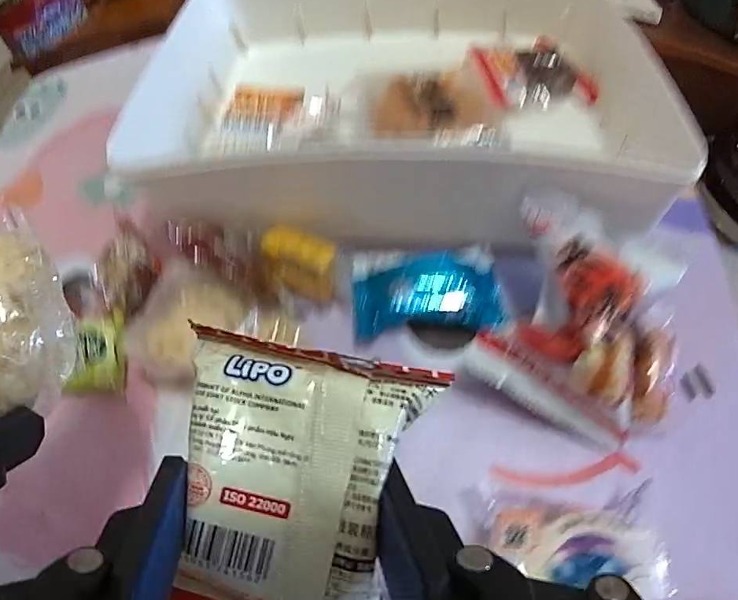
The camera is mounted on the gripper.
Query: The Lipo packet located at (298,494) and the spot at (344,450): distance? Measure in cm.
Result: 1.4 cm
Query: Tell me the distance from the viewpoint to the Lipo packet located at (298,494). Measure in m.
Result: 0.101 m
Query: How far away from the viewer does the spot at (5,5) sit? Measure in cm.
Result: 82.0 cm
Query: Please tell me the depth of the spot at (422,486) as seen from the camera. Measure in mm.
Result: 221 mm
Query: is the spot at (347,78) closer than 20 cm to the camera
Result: no
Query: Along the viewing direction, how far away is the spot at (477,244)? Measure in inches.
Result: 10.7 in
